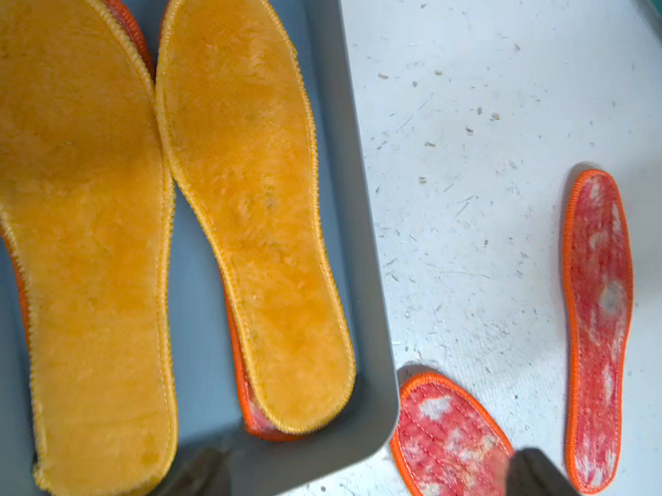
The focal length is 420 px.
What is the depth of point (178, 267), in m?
0.23
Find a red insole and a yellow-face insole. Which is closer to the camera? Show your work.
Red insole: pixel (596, 251), depth ≈ 33.7 cm
Yellow-face insole: pixel (64, 126), depth ≈ 19.4 cm
Compare the depths: 19.4 < 33.7
Closer: yellow-face insole
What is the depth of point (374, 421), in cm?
24.8
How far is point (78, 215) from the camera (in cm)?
19.8
